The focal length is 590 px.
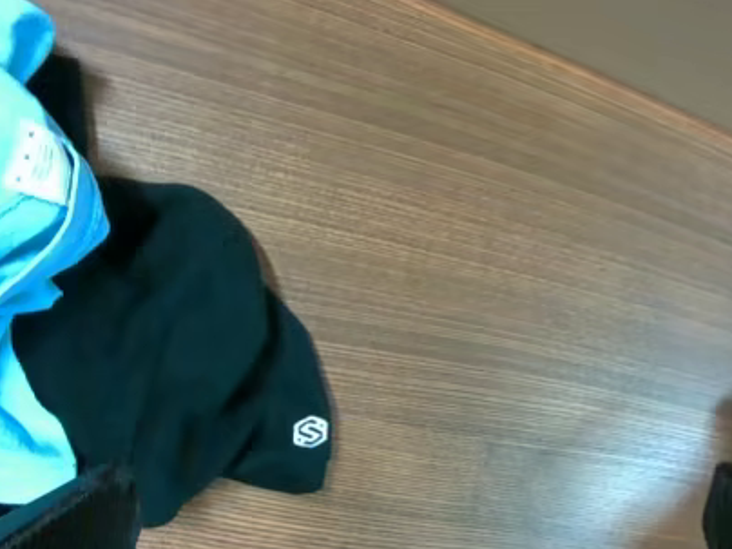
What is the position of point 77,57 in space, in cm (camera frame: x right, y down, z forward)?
(-15.9, -12.0, 34.3)

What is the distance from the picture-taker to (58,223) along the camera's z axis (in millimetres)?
251

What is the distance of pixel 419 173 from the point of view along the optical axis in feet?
1.253

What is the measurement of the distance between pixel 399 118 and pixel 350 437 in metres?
0.203

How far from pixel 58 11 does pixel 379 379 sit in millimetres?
274

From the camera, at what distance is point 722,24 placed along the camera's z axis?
355 millimetres

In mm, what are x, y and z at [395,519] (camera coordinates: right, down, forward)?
(18, 142, 339)

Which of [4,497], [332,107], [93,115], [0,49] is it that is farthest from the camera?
[332,107]

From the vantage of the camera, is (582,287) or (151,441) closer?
(151,441)

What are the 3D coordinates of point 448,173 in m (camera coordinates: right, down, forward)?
(0.055, -0.067, 0.387)

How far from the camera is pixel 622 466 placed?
0.380 metres

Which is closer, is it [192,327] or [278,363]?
[192,327]

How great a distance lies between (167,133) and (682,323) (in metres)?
0.372

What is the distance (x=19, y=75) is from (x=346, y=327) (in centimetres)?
20.4

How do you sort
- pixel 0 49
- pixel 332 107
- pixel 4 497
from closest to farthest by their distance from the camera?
pixel 4 497 → pixel 0 49 → pixel 332 107

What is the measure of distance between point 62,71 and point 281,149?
0.121 meters

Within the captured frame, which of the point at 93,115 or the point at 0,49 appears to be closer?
the point at 0,49

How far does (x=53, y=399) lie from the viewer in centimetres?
27.1

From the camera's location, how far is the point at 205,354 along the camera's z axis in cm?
29.5

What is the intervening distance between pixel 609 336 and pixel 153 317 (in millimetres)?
292

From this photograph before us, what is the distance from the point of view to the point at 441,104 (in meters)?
0.396

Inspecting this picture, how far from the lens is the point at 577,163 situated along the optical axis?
1.360 ft

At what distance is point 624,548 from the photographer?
370 millimetres
